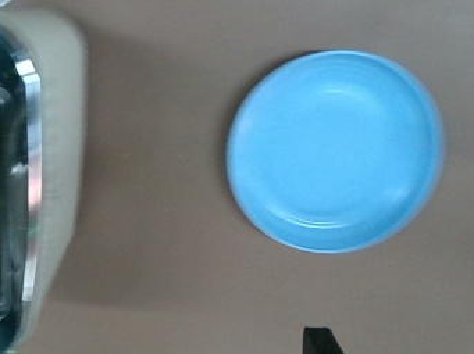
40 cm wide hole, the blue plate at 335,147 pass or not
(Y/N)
Y
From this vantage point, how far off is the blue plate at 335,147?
52.2 cm
